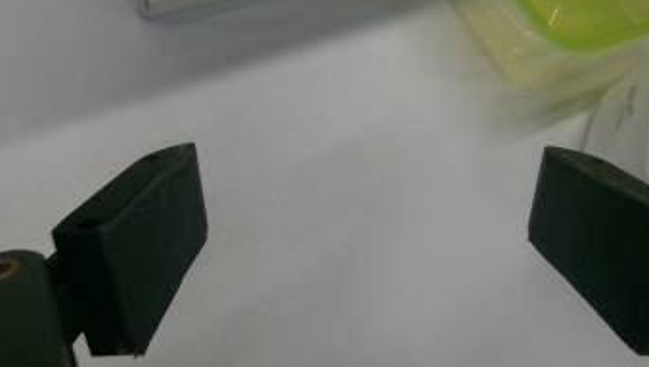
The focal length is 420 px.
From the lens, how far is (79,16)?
21.7cm

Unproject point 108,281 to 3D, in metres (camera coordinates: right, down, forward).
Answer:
(-0.036, 0.016, 0.071)

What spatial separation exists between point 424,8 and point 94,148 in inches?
7.87

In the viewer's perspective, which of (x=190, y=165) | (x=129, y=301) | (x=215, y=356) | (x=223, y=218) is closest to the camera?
(x=129, y=301)

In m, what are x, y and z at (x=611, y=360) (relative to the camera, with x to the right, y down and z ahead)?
(0.132, 0.082, 0.186)

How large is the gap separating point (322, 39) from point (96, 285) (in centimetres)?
19.3

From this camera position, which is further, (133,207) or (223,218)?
(223,218)

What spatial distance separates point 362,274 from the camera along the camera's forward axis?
185mm

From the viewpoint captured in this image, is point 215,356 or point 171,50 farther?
point 171,50

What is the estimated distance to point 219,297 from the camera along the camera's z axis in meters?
0.174

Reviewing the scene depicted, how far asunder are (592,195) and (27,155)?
0.696 feet

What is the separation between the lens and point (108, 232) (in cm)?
6.9

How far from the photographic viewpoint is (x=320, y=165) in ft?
0.666

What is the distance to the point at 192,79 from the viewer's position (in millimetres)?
212

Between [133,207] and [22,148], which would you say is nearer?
[133,207]

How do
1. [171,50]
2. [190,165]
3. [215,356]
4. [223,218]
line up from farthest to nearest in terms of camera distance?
1. [171,50]
2. [223,218]
3. [215,356]
4. [190,165]

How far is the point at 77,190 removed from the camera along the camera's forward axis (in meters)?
0.183

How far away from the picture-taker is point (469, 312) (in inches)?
7.30

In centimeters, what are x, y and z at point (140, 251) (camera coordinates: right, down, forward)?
(-3.4, 1.2, 7.8)

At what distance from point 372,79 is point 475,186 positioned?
0.080m

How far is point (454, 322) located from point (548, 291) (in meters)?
0.052

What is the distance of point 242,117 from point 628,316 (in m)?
0.174

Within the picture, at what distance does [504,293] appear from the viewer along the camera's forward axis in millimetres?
191
